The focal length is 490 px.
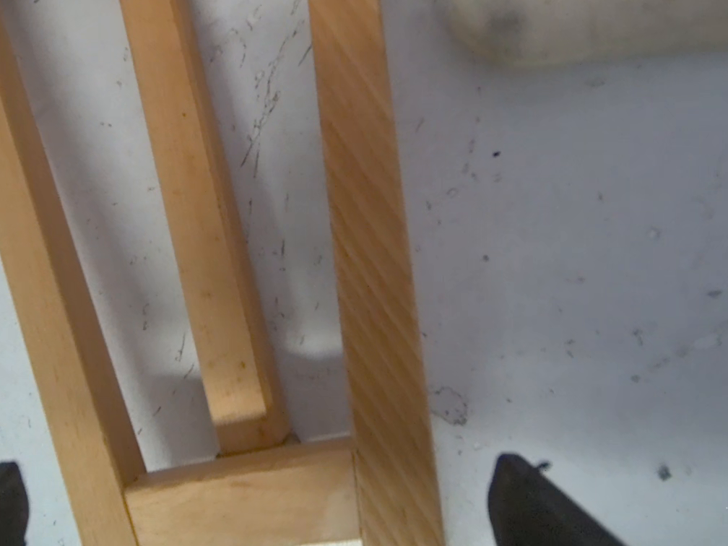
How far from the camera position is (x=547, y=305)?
0.149 metres

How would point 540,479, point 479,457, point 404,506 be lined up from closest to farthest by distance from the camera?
point 540,479 < point 404,506 < point 479,457

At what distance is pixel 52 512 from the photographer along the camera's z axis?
0.545ft

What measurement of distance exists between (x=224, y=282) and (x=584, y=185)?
10.4cm

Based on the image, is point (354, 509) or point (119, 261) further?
point (119, 261)

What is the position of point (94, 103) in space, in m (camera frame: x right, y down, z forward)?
(-0.097, -0.056, 0.154)

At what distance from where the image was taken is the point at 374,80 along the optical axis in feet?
0.405

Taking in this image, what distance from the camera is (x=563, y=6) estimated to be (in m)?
0.134

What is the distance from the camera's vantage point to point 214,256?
147 mm

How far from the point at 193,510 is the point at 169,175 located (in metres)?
0.093

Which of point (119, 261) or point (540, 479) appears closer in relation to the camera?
point (540, 479)

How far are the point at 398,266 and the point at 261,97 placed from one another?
0.227 feet

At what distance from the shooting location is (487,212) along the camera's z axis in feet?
0.486

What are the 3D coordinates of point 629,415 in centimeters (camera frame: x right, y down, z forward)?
(6.5, 3.3, 14.9)

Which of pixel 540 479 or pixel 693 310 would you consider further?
pixel 693 310

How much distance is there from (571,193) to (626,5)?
0.150 ft

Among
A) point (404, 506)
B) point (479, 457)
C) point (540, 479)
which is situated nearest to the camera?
point (540, 479)

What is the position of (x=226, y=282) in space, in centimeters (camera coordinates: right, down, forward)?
(-4.3, 0.3, 14.7)

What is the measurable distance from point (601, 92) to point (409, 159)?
0.051 metres

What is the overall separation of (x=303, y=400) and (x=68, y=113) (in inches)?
4.95

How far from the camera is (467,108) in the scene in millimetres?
146

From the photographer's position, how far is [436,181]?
0.148 meters

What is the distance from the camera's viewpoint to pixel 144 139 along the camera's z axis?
153 mm
